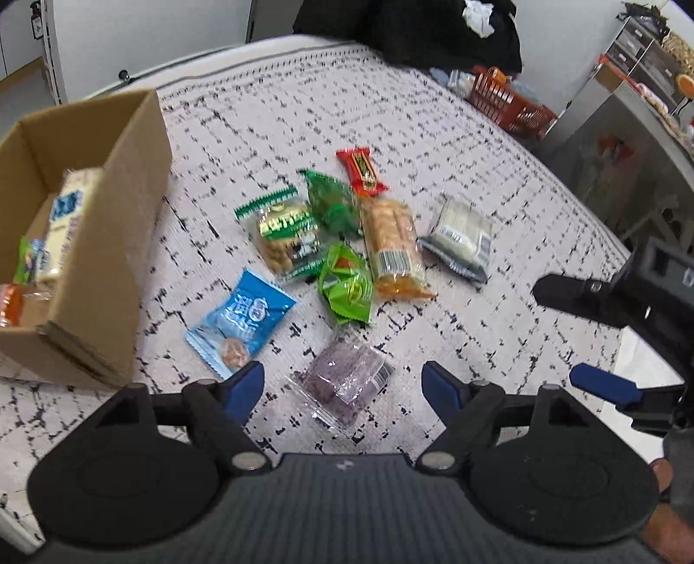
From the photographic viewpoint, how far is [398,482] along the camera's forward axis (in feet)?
0.176

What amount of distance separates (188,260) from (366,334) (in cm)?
13.5

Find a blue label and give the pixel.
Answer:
[66, 205]

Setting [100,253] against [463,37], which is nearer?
[100,253]

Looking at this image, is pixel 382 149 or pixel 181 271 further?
pixel 382 149

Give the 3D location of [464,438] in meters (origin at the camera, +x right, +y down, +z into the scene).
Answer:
(0.029, 0.036, 0.068)

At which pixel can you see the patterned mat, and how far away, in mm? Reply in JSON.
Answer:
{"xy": [499, 208], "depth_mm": 316}

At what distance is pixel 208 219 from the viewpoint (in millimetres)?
232

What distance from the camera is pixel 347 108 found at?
35.0 cm

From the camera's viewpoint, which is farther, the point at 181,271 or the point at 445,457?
the point at 181,271

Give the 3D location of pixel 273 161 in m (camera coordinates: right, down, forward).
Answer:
(-0.064, -0.117, 0.276)

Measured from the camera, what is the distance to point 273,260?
8.51 inches

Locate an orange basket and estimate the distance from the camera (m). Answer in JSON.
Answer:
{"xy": [508, 104], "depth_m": 0.421}

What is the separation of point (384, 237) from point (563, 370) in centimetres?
20.6

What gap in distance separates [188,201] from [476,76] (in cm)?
52.4

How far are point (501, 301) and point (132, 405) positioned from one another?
262 millimetres

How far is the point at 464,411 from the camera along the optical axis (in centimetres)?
8.2

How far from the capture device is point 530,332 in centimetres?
24.5

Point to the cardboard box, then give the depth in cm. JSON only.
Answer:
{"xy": [130, 182], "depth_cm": 15.3}

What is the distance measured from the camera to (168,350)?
0.174m

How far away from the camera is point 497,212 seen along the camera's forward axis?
31.1 centimetres
